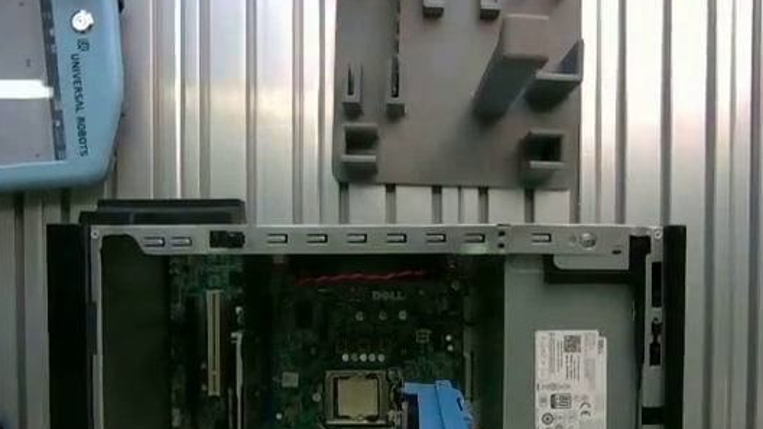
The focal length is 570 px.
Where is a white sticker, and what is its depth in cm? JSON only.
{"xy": [571, 396], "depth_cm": 33.8}
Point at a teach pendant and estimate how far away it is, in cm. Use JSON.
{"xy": [20, 55], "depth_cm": 44.6}
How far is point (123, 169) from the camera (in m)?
0.482
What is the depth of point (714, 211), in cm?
49.5
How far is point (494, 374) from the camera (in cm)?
37.3
